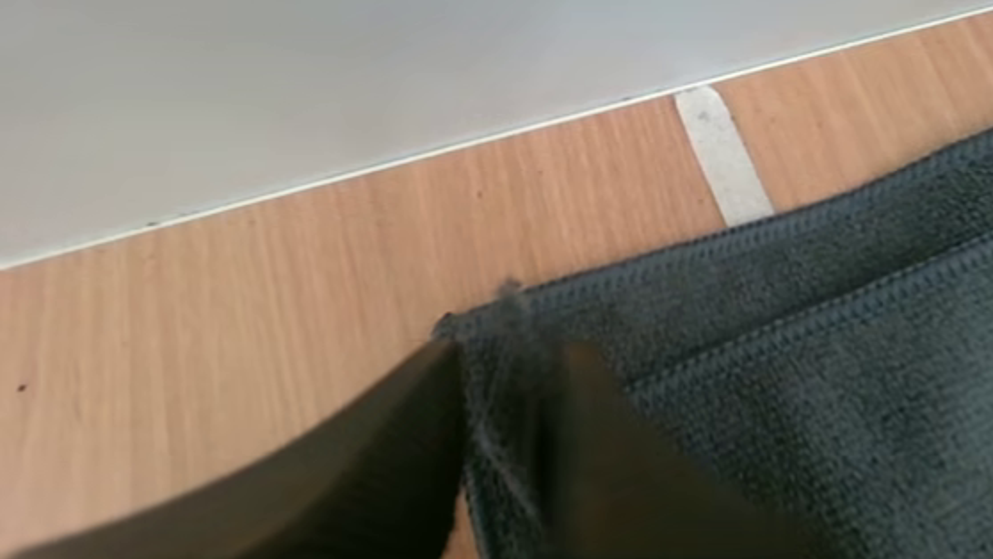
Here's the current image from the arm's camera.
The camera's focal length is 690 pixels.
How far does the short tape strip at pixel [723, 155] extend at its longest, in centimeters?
3.4
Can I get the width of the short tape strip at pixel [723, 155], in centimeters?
1.1
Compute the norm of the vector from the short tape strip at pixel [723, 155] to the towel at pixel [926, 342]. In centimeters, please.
5.7
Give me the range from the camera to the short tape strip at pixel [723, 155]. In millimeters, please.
159
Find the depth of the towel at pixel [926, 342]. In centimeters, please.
13.7
